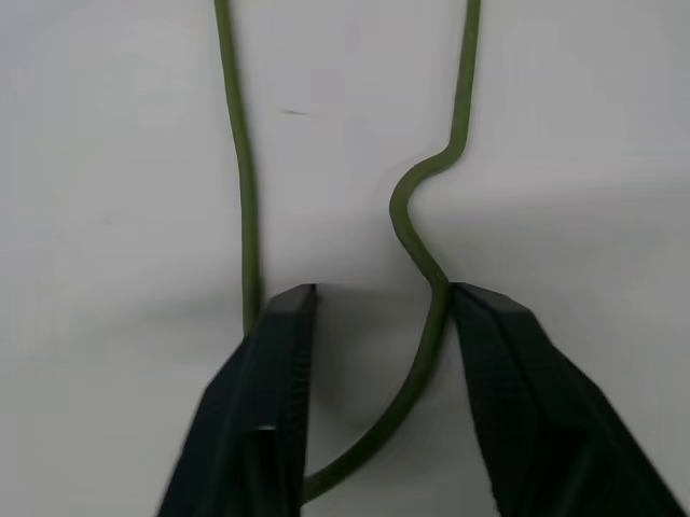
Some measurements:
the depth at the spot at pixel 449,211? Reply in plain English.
The distance from the camera to the spot at pixel 449,211 is 10.2 centimetres.
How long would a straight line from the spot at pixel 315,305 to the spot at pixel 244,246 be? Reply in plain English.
Between the spot at pixel 315,305 and the spot at pixel 244,246, the distance is 2.3 centimetres.
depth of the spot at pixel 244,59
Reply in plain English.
The distance between the lens and the spot at pixel 244,59 is 11.2 centimetres.
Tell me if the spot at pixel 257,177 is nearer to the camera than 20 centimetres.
yes
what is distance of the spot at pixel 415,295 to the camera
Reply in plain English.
The spot at pixel 415,295 is at a depth of 9.9 centimetres.
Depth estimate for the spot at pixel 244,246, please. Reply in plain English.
The spot at pixel 244,246 appears at a camera distance of 10.1 centimetres.
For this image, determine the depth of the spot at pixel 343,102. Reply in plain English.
From the lens, the spot at pixel 343,102 is about 11.0 centimetres away.
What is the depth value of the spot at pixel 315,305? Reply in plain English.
The distance between the lens and the spot at pixel 315,305 is 9.5 centimetres.
